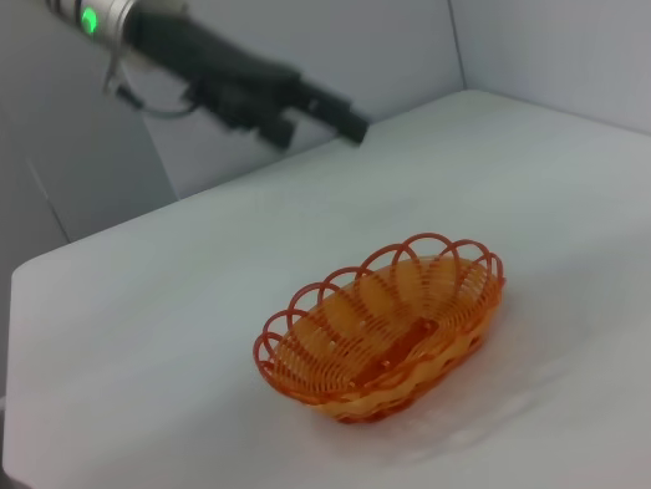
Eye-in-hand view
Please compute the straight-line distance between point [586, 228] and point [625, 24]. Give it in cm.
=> 21.1 centimeters
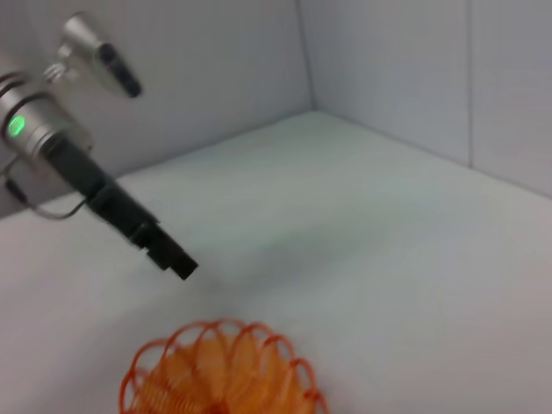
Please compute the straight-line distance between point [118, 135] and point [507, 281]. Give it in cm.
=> 62.3 centimeters
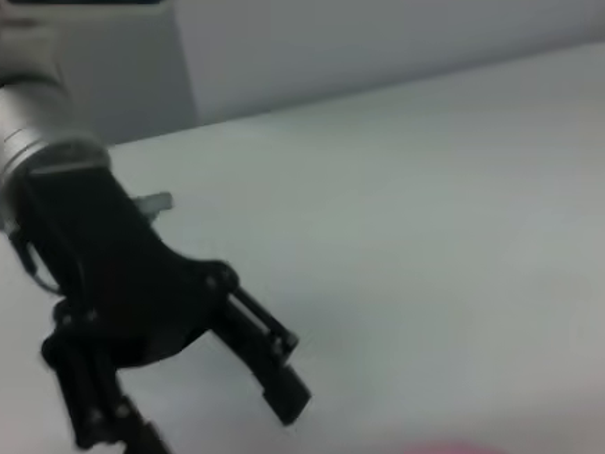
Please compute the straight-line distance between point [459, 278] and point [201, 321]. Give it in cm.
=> 25.0 centimeters
